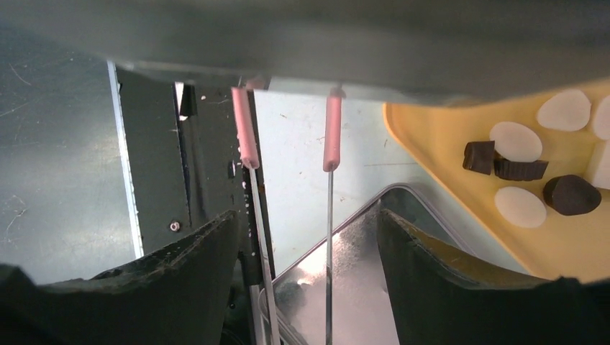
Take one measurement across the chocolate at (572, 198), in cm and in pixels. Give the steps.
Actual span ≈ 3.1 cm
Opposite edges: (572, 175), (572, 215)
Span in pixels = 215 - 175 = 40 px
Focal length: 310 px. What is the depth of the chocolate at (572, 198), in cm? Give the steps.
Depth = focal length · actual span / span in pixels = 310 · 3.1 / 40 = 24.0 cm
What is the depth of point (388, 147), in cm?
27.3
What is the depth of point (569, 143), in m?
0.245
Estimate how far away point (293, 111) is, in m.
0.284
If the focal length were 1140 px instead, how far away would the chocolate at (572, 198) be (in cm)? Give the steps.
Depth = focal length · actual span / span in pixels = 1140 · 3.1 / 40 = 88.3 cm
